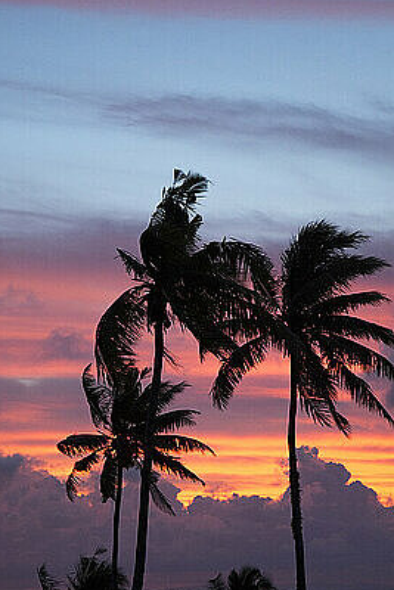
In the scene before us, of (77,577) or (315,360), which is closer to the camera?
(315,360)

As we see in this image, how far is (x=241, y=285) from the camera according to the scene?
26460mm

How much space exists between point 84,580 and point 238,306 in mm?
26083

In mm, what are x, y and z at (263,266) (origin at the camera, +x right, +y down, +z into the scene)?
(1707, -739, 26515)

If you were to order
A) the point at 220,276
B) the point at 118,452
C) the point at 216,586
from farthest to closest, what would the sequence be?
1. the point at 216,586
2. the point at 118,452
3. the point at 220,276

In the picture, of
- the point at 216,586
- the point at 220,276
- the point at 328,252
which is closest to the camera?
the point at 220,276

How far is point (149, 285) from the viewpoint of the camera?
27.8 meters

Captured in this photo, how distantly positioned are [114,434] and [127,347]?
54.5 ft

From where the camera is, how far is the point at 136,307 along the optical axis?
90.3ft

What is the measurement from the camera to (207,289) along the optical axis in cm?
2715

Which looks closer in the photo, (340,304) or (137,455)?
(340,304)

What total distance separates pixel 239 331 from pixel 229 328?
0.32 metres

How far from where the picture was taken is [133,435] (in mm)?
41920

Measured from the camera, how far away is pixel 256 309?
26077 millimetres

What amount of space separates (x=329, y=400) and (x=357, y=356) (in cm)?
165

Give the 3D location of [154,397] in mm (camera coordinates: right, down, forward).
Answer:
(-1148, 2751, 27619)

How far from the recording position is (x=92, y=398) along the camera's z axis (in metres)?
39.4

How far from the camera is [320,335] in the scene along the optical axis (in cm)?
3099

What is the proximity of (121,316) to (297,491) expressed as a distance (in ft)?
26.4

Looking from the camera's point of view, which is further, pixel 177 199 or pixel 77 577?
pixel 77 577

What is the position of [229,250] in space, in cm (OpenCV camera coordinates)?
(83, -116, 2650)

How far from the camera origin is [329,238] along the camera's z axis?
3145 cm

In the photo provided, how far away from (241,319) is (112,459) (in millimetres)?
16173
